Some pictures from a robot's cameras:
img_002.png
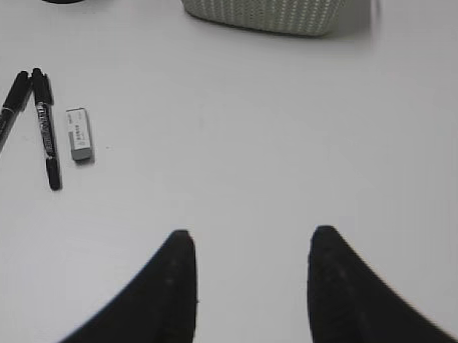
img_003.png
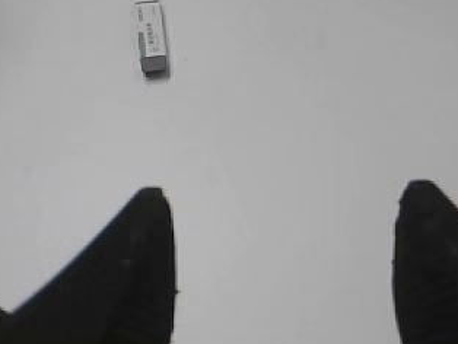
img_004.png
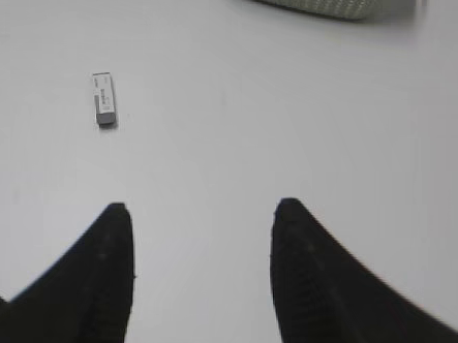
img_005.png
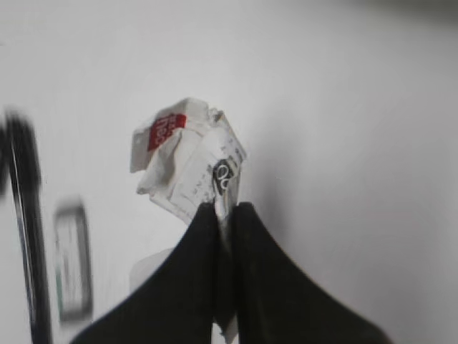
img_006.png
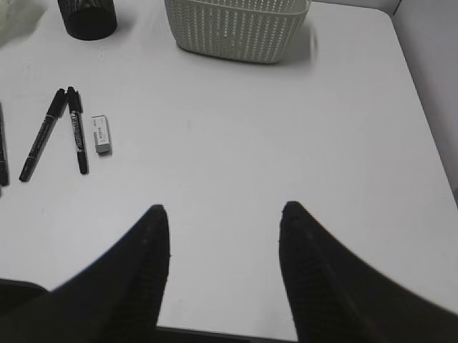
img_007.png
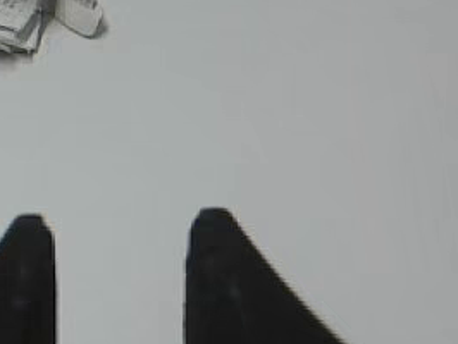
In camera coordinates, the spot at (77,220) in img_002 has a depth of 373 mm.
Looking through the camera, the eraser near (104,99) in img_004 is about 407 mm away.
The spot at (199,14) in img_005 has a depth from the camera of 175 mm.
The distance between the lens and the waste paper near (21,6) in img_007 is 410 mm.
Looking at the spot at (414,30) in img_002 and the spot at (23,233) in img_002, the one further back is the spot at (414,30) in img_002.
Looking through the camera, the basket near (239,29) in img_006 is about 463 mm away.
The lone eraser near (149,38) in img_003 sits 413 mm from the camera.
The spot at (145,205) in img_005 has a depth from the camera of 189 mm.
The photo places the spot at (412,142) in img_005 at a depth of 172 mm.
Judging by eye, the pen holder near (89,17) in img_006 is 504 mm from the camera.
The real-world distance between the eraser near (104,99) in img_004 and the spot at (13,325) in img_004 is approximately 352 mm.
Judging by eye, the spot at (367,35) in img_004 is 492 mm from the camera.
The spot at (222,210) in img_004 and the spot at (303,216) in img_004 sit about 265 mm from each other.
